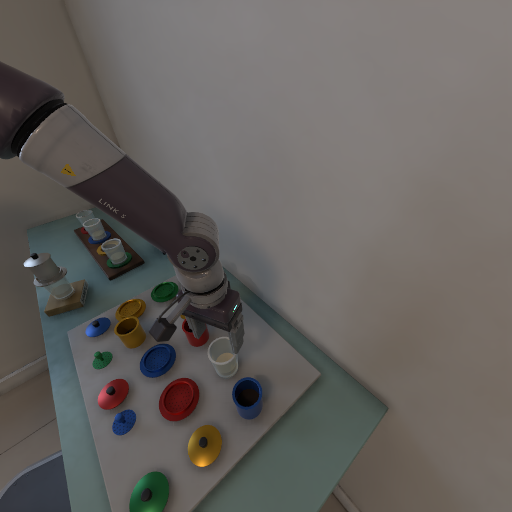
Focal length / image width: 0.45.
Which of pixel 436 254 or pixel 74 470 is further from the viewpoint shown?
pixel 74 470

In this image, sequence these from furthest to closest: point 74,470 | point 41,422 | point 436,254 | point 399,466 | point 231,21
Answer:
point 41,422 > point 399,466 > point 74,470 > point 231,21 > point 436,254

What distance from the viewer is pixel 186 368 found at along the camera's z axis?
0.532 m

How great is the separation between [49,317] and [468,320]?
0.923m

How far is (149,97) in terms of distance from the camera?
26.62 inches

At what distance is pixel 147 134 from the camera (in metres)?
0.817

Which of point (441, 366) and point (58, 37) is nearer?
point (441, 366)

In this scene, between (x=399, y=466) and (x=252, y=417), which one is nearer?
(x=252, y=417)

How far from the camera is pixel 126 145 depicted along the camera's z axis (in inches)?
42.51

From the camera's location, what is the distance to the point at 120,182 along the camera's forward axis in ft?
0.785

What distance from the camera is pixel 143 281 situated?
2.538 ft

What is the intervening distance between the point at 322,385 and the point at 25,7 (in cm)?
147.4

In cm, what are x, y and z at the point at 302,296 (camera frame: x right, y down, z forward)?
(10.1, 8.8, 53.0)

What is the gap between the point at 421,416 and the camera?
1.352 feet

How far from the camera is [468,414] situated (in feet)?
1.112

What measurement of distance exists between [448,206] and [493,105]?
0.289ft

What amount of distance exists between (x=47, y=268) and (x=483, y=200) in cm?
86.3

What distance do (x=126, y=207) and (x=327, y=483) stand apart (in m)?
0.497

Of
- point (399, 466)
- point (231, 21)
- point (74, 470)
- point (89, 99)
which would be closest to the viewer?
point (231, 21)

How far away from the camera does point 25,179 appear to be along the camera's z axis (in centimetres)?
101.5

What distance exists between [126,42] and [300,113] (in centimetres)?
61.9

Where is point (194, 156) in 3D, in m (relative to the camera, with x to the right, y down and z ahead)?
(-0.158, -0.256, 0.626)

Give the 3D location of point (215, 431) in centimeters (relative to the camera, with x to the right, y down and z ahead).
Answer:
(-7.2, 31.0, 43.0)
